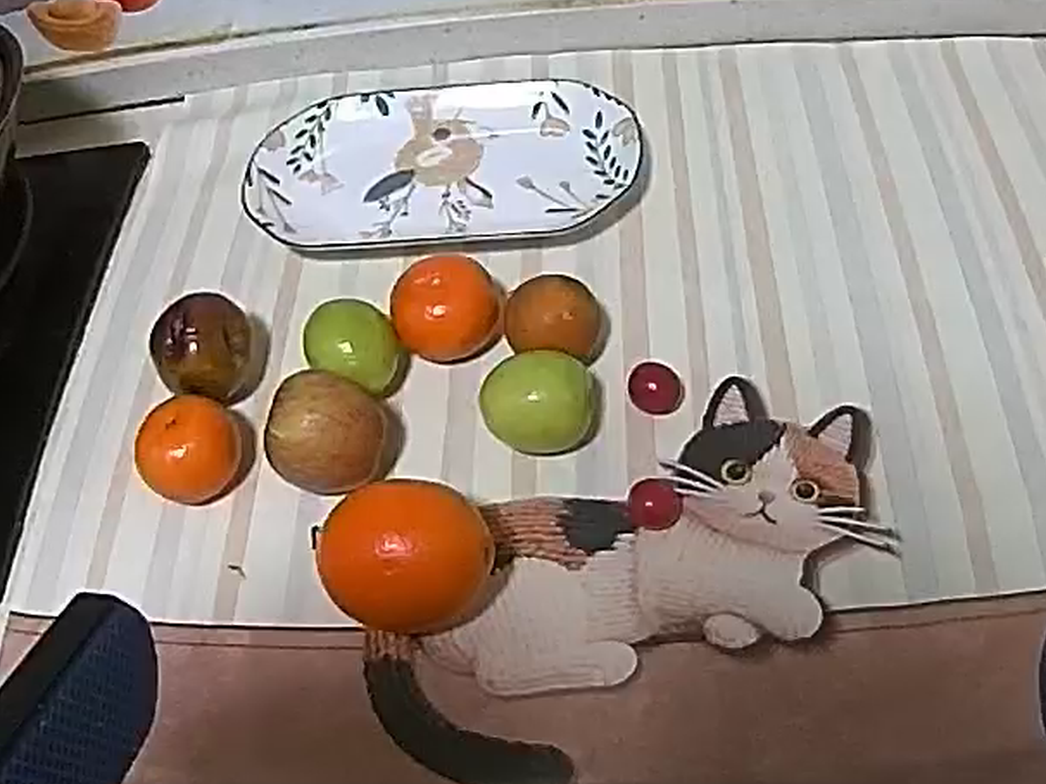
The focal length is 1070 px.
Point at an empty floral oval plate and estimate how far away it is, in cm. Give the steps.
Location: (604, 159)
Edge pixels: (240, 183), (647, 155)
Size in the image = sqrt((647 - 240)^2 + (183 - 155)^2) = 408 px
True size ≈ 28.5 cm
Depth = focal length * true size / size in the image = 1070 * 28.5 / 408 = 74.7 cm
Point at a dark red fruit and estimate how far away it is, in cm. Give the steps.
Location: (206, 342)
Edge pixels: (178, 297), (229, 399)
Size in the image = sqrt((229 - 178)^2 + (399 - 297)^2) = 114 px
True size ≈ 6.7 cm
Depth = focal length * true size / size in the image = 1070 * 6.7 / 114 = 62.9 cm
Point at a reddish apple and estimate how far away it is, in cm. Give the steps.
Location: (323, 430)
Edge pixels: (269, 410), (388, 466)
Size in the image = sqrt((388 - 269)^2 + (466 - 410)^2) = 132 px
True size ≈ 7.0 cm
Depth = focal length * true size / size in the image = 1070 * 7.0 / 132 = 56.7 cm
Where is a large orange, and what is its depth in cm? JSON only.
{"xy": [408, 558], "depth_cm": 48.5}
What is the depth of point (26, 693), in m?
0.085
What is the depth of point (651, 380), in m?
0.593
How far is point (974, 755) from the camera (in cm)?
45.7
